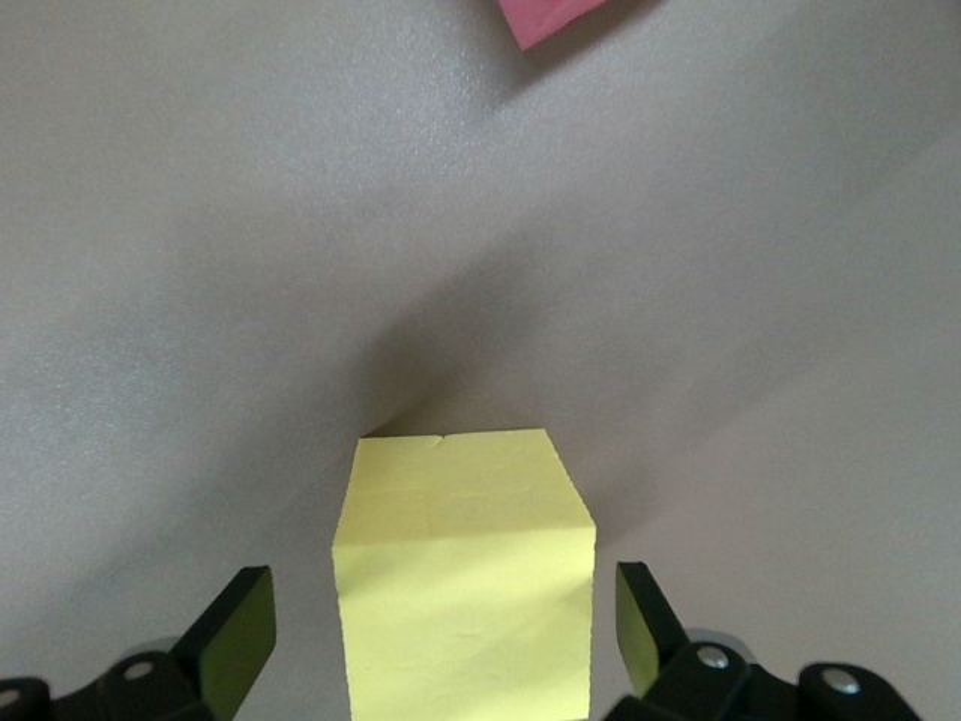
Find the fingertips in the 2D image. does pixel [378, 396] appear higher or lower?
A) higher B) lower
A
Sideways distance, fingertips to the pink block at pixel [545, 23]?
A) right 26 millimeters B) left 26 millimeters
A
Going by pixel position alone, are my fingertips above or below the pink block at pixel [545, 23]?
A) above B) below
B
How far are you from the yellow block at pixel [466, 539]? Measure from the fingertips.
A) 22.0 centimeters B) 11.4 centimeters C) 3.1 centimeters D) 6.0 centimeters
C
